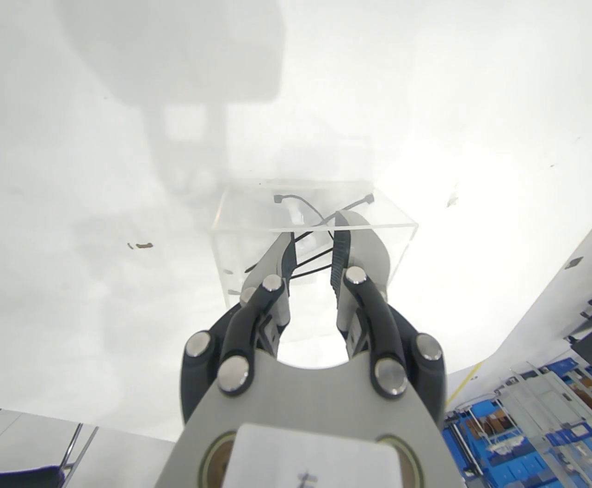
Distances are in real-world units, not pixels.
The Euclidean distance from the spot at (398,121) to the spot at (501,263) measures 21.4 cm.
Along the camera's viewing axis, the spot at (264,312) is 7.5 cm out.
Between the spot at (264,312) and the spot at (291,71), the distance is 10.0 cm.
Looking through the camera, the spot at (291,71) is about 8.9 cm away.
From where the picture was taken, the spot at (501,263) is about 22.2 cm away.
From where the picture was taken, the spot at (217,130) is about 9.5 cm away.
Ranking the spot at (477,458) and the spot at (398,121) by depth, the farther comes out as the spot at (477,458).
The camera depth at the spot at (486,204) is 16.6 cm.
